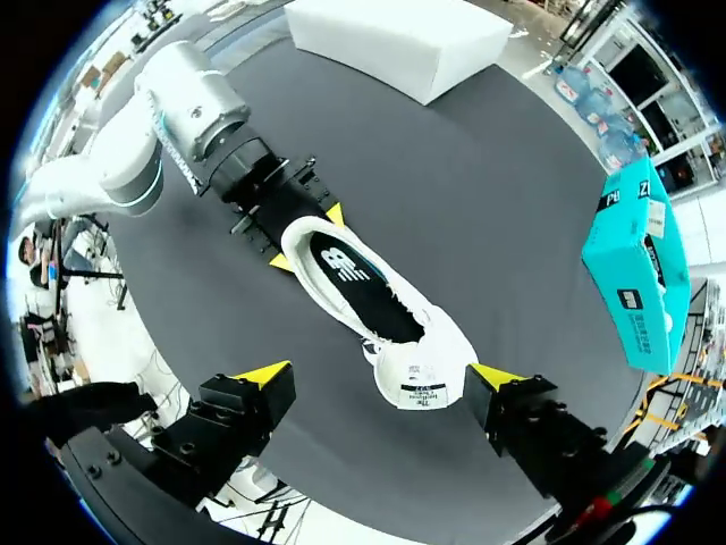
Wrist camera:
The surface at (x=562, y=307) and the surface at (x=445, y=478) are 0.369 m apart.
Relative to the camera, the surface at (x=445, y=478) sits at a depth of 0.305 m.
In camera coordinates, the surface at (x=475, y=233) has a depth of 0.325 m.
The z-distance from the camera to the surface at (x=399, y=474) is 0.303 m.
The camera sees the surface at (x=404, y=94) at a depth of 0.332 m.
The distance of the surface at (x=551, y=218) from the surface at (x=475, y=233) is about 0.167 m.
